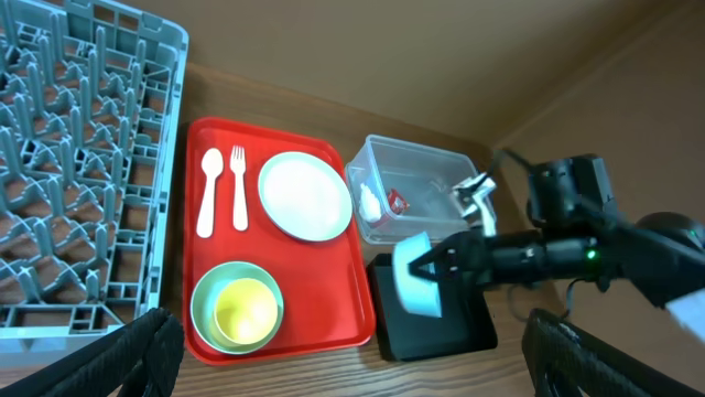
For the spot at 291,381 and the spot at 42,280, whose distance to the camera is larger? Answer in a sentence. -> I think the spot at 291,381.
i need the depth for the spot at 573,153
A rough figure will do. Answer in a sentence. -> It's 36 inches away.
For the spot at 152,82 and the spot at 508,259, whose distance to the camera is larger? Answer in a sentence. -> I'd go with the spot at 152,82.
How far away does the spot at 470,263 sit from the point where this was shot? A rough figure will do. Answer in a sentence. -> I'd estimate 15 inches.
Looking at this photo, what's the depth of the spot at 243,313? A rough figure will do. Tell me briefly. -> Looks like 17 inches.
I'd like to know the distance between the spot at 152,82 and the spot at 508,259. A rough figure will do. Tell me briefly. -> Just about 24 inches.
